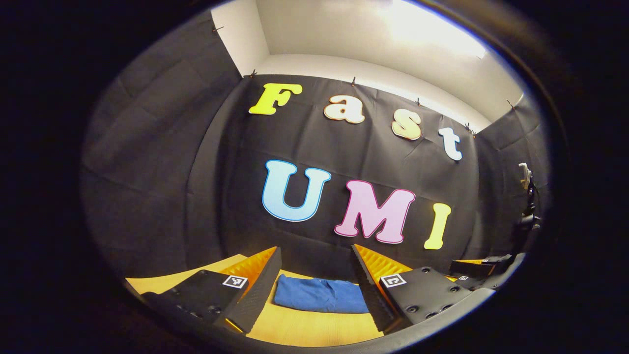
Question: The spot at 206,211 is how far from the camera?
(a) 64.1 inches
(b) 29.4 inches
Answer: (b)

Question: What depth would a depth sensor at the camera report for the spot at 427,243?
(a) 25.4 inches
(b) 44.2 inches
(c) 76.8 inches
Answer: (a)

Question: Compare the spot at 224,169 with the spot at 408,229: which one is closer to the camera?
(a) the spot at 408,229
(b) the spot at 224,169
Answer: (a)

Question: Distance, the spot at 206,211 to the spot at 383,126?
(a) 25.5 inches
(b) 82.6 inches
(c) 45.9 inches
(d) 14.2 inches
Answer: (c)

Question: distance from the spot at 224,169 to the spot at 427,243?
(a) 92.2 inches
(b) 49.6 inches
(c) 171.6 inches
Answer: (b)

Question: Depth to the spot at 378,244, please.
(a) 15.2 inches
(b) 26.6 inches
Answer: (b)

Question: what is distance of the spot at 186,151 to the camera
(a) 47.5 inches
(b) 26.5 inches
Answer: (b)

